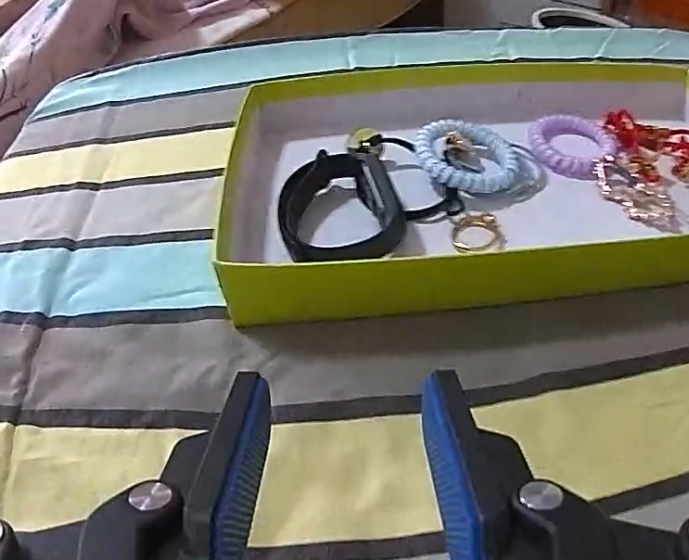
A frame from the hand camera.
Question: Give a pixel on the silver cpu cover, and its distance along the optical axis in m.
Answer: The camera can't see the silver cpu cover from here.

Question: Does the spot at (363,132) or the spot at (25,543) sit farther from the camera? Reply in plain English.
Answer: I'd go with the spot at (363,132).

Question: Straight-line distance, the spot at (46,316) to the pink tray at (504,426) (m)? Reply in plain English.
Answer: I'd need a view that shows the pink tray, and this one doesn't.

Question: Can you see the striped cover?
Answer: yes

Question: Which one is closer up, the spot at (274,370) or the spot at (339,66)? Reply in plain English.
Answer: The spot at (274,370) is the nearer one.

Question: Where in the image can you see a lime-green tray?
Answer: (504,273)

